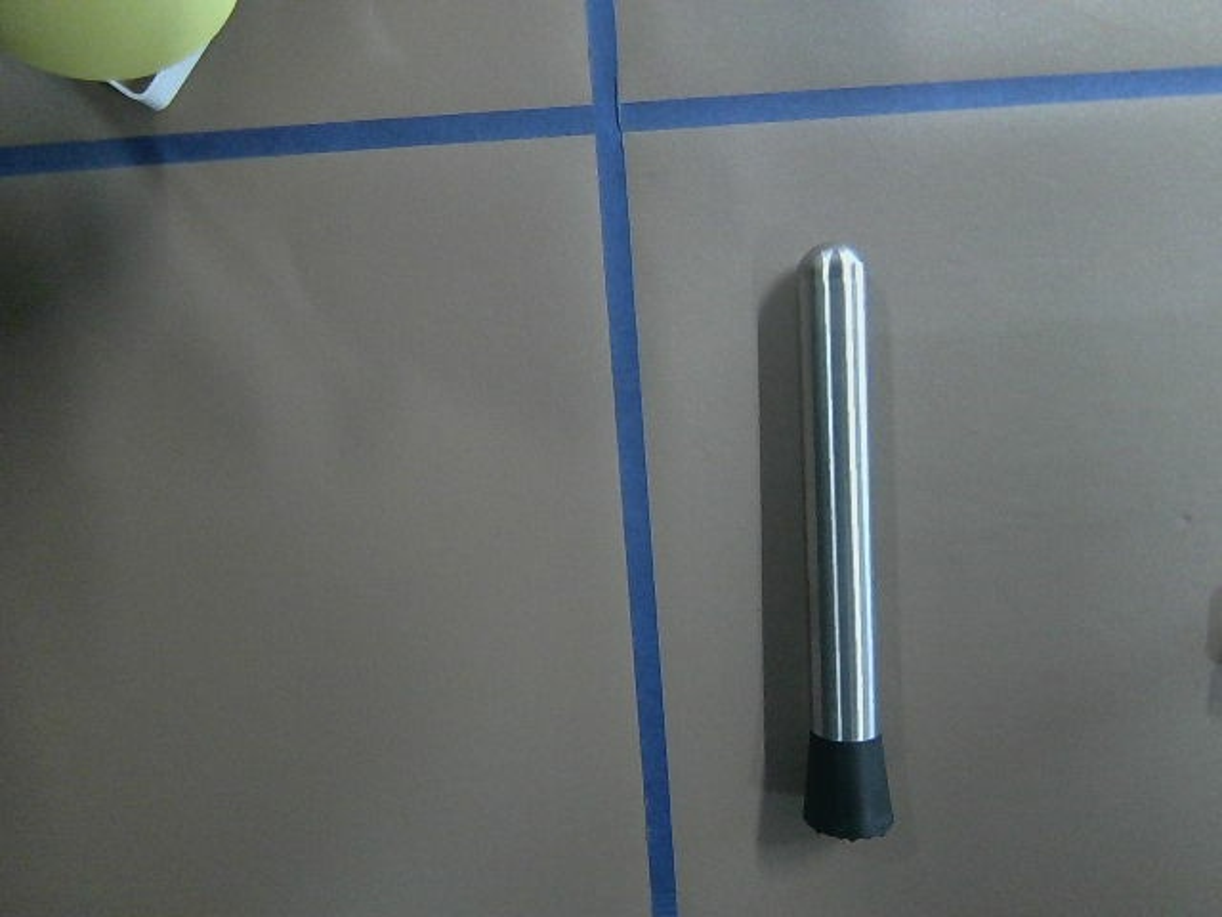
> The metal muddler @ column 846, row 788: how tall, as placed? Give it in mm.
23 millimetres.
